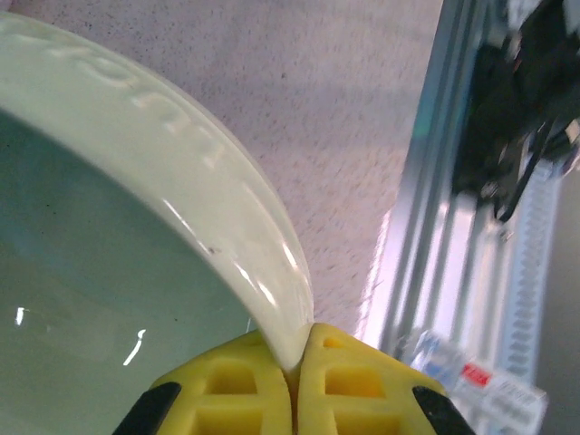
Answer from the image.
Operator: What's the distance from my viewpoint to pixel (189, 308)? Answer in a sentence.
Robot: The estimated depth of pixel (189, 308) from the camera is 13.3cm.
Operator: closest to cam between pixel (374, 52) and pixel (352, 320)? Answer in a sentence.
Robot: The nearer to the camera, of pixel (374, 52) and pixel (352, 320), is pixel (352, 320).
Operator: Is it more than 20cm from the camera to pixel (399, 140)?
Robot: Yes
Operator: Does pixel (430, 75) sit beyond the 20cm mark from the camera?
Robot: Yes
